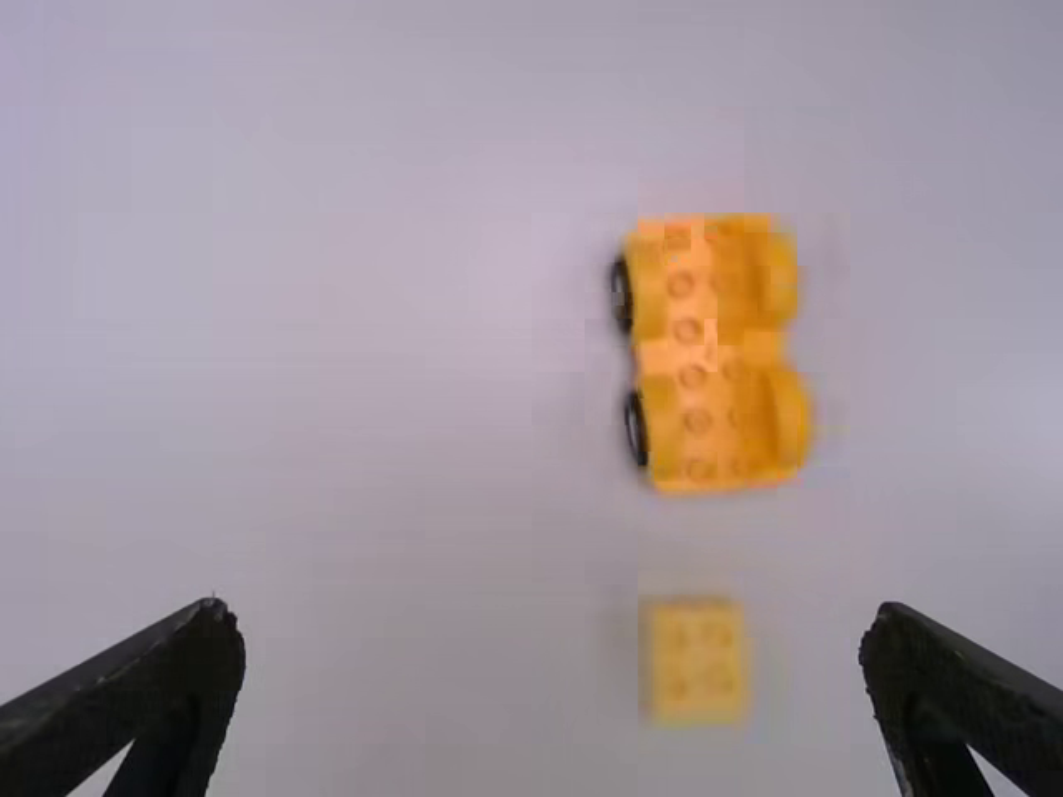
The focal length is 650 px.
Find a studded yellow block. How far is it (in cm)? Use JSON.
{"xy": [696, 663], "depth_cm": 22.4}
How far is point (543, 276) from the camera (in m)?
0.24
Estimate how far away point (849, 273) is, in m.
0.24
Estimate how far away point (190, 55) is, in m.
0.24
